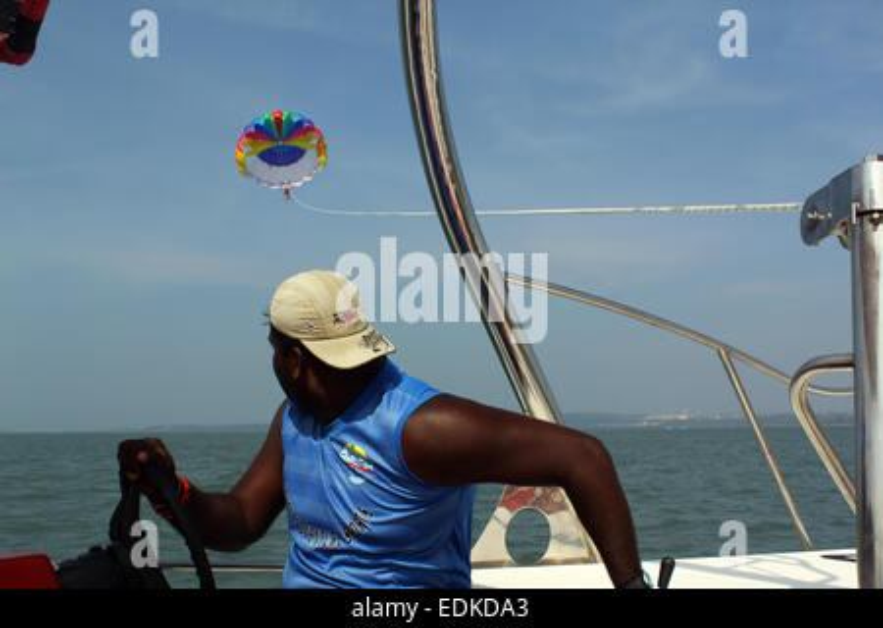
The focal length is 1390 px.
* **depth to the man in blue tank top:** 9.0ft
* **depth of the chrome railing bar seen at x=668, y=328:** 14.7ft
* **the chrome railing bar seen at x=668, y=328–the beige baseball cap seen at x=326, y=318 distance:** 6.4ft
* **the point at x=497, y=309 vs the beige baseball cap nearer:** The beige baseball cap
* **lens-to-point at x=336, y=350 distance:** 9.1ft
